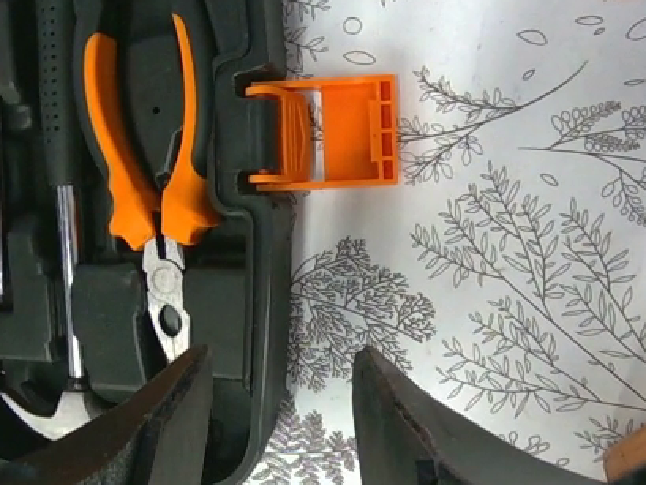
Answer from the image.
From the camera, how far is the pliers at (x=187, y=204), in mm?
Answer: Looks like 212 mm.
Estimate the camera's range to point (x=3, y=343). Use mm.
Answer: I'd estimate 246 mm.
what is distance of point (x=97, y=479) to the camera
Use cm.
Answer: Estimated at 6.8 cm.
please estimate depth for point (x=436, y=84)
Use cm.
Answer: Depth: 21.1 cm.
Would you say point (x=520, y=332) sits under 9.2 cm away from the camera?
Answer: no
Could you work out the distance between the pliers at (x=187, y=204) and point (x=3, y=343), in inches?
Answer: My estimate is 4.2 in.
